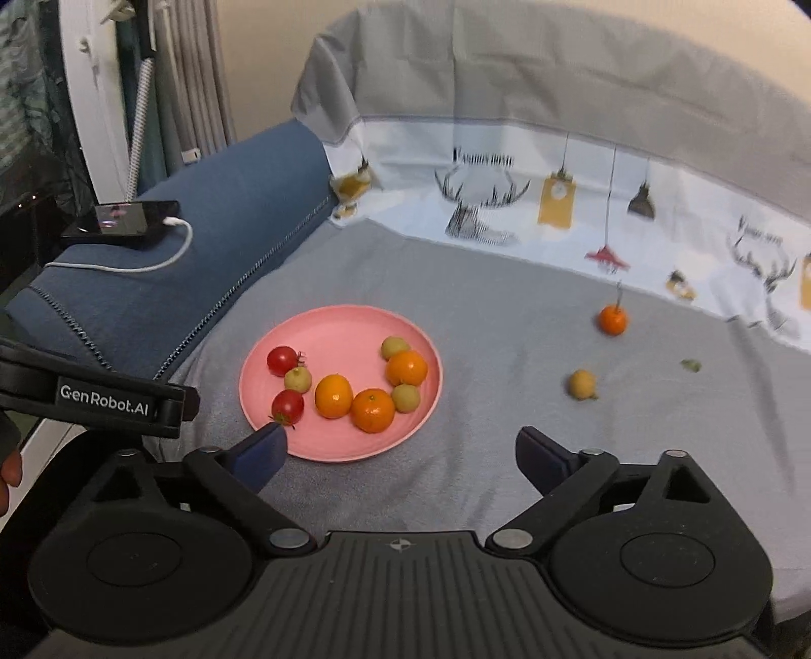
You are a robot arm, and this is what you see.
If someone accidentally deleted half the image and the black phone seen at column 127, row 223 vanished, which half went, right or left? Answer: left
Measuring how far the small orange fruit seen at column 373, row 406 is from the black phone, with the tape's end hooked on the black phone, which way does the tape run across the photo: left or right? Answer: right
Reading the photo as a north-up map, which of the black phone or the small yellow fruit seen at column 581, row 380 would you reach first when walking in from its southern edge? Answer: the small yellow fruit
